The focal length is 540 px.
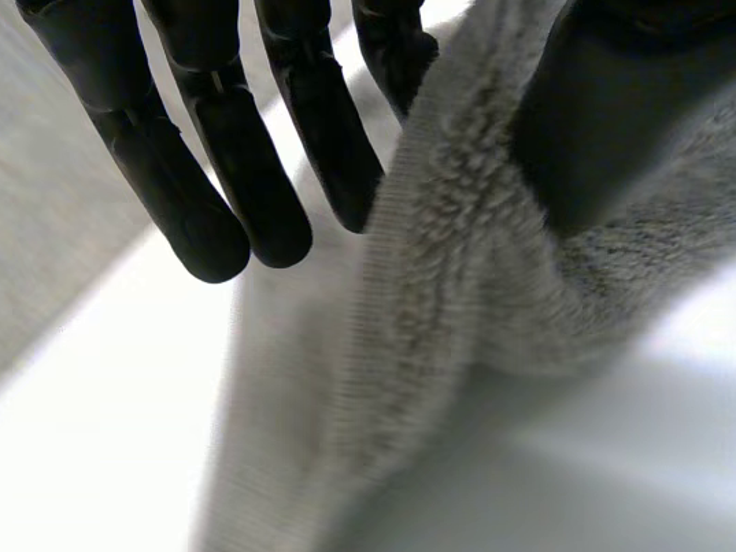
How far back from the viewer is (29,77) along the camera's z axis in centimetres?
48.7

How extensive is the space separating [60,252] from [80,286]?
0.123 feet

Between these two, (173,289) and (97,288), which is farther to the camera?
(97,288)

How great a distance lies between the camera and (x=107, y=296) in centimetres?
47.1

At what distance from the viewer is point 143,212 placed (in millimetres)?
557

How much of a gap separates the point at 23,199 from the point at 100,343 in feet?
0.655

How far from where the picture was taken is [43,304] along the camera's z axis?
0.505 m

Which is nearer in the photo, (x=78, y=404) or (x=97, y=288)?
(x=78, y=404)

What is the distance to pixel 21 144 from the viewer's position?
486mm

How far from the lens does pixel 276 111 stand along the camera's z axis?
593 millimetres

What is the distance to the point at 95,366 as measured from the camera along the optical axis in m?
0.361

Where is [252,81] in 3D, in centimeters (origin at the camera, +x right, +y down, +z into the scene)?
(-13.5, -22.8, 62.6)

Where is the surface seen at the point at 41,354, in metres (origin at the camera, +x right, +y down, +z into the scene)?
(-0.286, 0.068, 0.466)

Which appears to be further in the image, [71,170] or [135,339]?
[71,170]

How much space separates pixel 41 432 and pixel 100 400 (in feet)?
0.190

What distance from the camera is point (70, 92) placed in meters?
0.509

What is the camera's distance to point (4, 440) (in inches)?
14.42

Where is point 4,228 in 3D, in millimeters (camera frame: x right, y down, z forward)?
(-330, -44, 482)

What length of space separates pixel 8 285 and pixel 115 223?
110mm

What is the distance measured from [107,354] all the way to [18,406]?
10.4cm

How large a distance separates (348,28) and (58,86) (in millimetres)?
357
